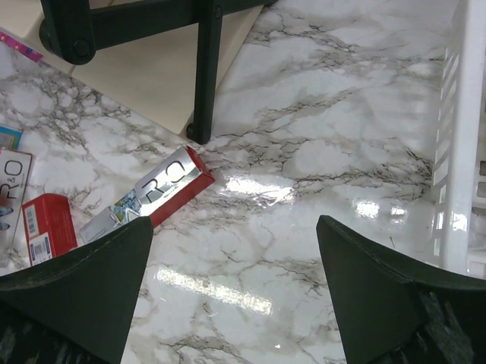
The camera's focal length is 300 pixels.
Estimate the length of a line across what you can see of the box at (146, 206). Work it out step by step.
True size: about 5.7 cm
Endpoints: (133, 189), (160, 223)
Size in pixels = sqrt((160 - 133)^2 + (223 - 189)^2) = 43 px
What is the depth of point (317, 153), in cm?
35.9
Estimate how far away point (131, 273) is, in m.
0.122
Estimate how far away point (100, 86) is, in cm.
44.0
